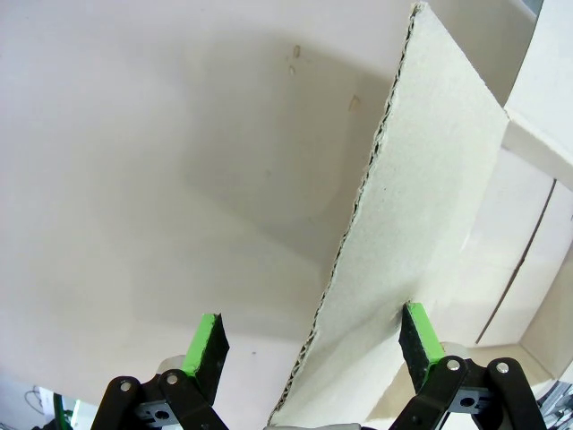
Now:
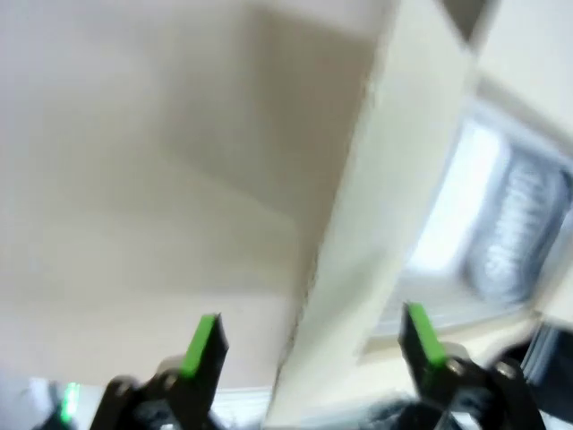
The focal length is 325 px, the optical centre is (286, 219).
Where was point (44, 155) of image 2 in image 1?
[73, 173]
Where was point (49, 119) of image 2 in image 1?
[82, 138]
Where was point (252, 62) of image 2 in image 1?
[294, 105]
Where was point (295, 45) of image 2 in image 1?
[339, 91]
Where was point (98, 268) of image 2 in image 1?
[115, 294]
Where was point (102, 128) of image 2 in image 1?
[134, 156]
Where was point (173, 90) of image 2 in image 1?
[209, 126]
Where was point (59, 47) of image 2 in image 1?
[98, 66]
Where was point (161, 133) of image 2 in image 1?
[193, 169]
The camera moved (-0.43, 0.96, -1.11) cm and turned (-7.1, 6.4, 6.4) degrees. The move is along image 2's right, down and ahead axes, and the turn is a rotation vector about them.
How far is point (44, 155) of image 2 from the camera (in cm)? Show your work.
Same point in image 1: (73, 173)
Lens distortion: too large to triangulate
Depth: about 20.2 cm
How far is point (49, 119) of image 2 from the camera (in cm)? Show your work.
Same point in image 1: (82, 138)
Lens distortion: too large to triangulate
Depth: about 19.2 cm
